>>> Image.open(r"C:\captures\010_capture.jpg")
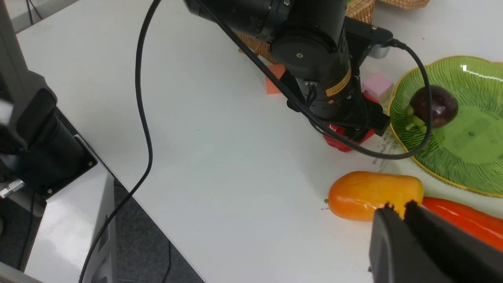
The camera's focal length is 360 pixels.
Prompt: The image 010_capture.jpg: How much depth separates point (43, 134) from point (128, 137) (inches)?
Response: about 4.8 inches

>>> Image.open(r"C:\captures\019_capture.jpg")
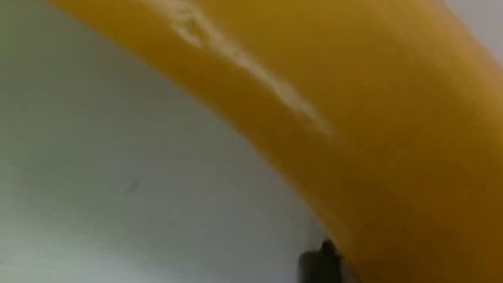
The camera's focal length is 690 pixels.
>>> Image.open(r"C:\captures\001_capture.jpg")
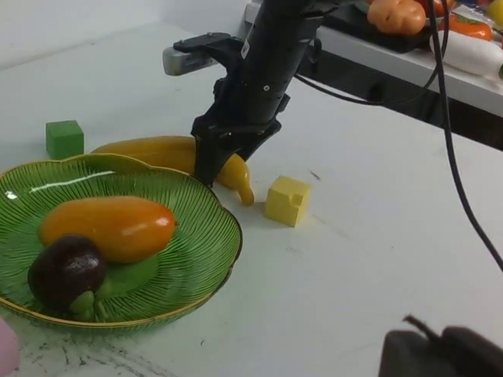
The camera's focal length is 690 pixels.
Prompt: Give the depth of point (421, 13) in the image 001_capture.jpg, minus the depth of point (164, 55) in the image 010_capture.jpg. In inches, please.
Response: 16.5 inches

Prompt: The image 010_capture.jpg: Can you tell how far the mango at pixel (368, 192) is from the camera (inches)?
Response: about 17.0 inches

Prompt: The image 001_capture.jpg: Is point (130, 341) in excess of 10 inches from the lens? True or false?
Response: true

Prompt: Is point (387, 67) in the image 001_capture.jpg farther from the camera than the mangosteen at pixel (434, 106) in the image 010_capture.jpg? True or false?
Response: true

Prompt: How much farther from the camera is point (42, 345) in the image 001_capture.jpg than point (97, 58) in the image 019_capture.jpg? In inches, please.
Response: 15.1 inches

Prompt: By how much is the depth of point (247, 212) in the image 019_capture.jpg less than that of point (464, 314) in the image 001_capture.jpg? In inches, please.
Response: 19.6 inches

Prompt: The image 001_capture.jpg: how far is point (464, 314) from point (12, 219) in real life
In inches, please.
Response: about 16.1 inches

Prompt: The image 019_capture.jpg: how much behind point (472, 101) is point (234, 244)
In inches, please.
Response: about 1.3 inches

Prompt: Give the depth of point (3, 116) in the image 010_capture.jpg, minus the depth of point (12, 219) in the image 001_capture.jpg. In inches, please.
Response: -7.7 inches

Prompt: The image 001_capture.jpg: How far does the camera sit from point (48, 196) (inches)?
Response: about 25.4 inches

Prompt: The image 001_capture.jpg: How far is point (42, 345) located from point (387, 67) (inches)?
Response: about 32.3 inches

